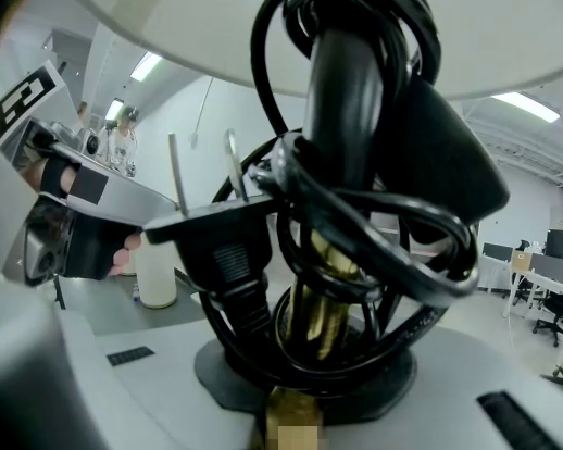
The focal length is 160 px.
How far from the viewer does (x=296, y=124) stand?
852 millimetres

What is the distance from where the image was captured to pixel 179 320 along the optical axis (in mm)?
885

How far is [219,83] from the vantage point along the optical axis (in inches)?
48.63

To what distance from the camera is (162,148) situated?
169.7cm

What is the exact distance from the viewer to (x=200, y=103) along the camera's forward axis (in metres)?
1.355

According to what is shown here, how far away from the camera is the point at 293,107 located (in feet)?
2.812

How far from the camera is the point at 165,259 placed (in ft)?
3.521

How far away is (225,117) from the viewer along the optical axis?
1.156 m

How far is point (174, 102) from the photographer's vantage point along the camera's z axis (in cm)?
165.5
